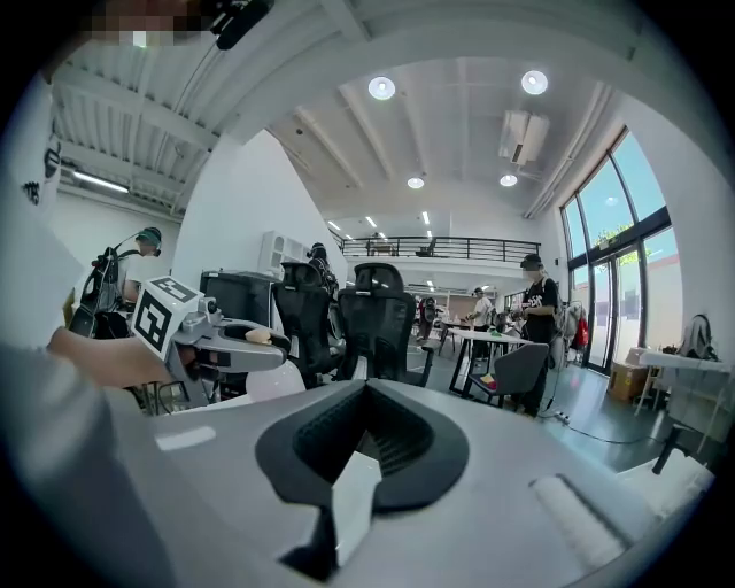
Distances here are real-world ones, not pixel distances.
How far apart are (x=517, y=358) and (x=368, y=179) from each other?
22.918 feet

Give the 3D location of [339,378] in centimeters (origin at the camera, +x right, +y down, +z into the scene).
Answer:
(-18.8, 54.0, 105.0)

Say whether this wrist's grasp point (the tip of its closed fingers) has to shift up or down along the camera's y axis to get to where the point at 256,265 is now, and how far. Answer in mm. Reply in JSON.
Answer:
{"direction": "up", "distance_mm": 518}

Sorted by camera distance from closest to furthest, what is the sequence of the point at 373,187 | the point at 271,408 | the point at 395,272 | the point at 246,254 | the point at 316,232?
the point at 271,408 < the point at 395,272 < the point at 246,254 < the point at 316,232 < the point at 373,187

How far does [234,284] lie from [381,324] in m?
1.149

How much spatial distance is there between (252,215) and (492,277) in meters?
6.428

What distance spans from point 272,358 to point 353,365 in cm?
87.4

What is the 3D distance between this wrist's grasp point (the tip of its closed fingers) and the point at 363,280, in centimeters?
80.7

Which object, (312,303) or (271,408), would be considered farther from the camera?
(312,303)

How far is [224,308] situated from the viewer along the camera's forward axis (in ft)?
3.745

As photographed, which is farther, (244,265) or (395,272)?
(244,265)

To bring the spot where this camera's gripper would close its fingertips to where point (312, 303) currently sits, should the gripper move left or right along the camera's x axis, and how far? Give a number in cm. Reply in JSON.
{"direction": "left", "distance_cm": 35.0}

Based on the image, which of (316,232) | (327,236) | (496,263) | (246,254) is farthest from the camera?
(496,263)

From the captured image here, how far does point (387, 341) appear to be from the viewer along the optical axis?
916 mm

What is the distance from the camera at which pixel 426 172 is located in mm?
5028

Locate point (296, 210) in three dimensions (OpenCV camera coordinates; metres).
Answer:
(-1.393, -1.645, 3.045)

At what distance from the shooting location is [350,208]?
20.610ft

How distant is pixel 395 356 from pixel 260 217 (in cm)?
278.9

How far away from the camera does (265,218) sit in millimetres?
2435

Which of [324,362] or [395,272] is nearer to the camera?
[395,272]

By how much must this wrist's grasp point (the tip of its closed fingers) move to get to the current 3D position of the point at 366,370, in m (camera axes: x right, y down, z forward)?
(-0.001, 0.361, 0.799)

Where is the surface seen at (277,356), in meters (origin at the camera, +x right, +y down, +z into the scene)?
(-0.102, 0.069, 0.176)

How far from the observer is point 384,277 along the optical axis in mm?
893

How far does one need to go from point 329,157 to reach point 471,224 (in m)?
5.318

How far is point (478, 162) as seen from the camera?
3.981 metres

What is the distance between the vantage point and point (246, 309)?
1.187 metres

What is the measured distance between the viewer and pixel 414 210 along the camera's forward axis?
18.426ft
